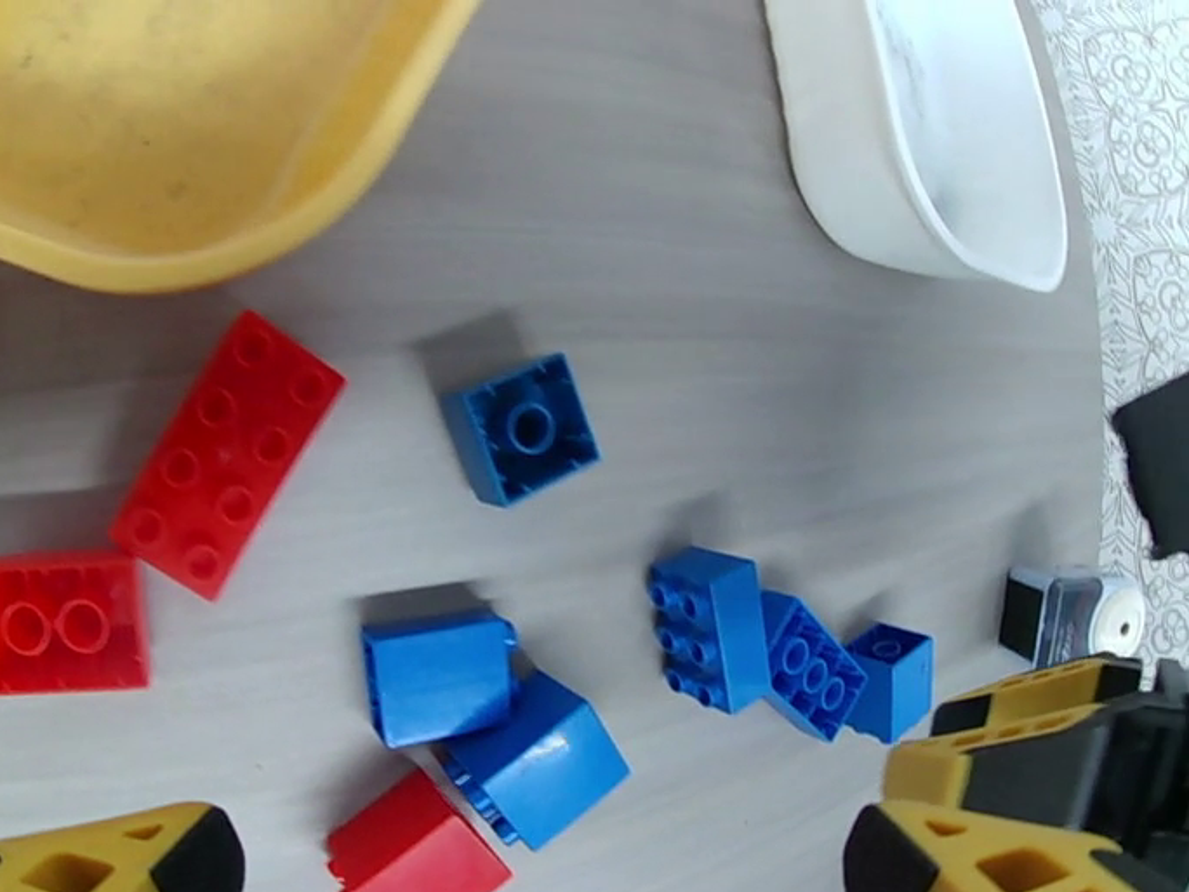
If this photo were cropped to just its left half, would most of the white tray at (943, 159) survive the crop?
no
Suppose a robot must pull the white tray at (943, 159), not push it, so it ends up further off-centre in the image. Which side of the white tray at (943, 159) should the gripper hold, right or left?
right
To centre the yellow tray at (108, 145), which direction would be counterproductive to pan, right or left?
right
